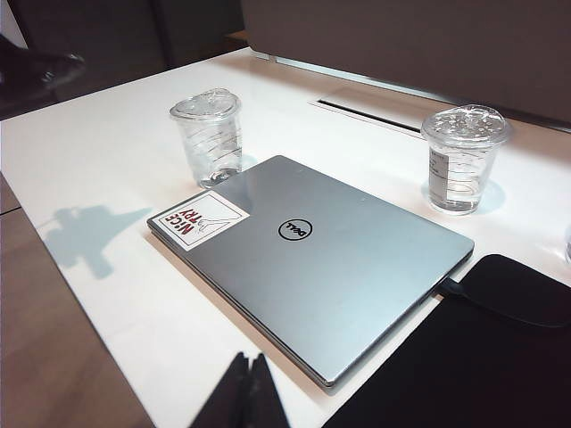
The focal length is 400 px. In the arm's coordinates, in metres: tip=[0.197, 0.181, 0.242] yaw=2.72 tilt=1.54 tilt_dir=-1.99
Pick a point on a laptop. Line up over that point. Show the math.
Laptop: pixel (313, 259)
Spot straight below the gripper: below the picture
Gap right in the picture ≈ 0.016 m
Gap up in the picture ≈ 0.276 m
Picture right, in the arm's axes = (cos(yaw), sin(yaw)) = (cos(2.72), sin(2.72)) = (-0.912, 0.409)
Picture up, in the arm's axes = (-sin(yaw), cos(yaw)) = (-0.409, -0.912)
Move = gap right × picture right + gap up × picture up = 0.016 × (-0.912, 0.409) + 0.276 × (-0.409, -0.912) = (-0.127, -0.245) m
New position = tip + move = (0.197, 0.181) + (-0.127, -0.245) = (0.070, -0.064) m
Distance to move = √((-0.127)² + (-0.245)²) = 0.276 m
Lined up before moving (within 0.02 m)? 0.276 ≥ 0.02, so no
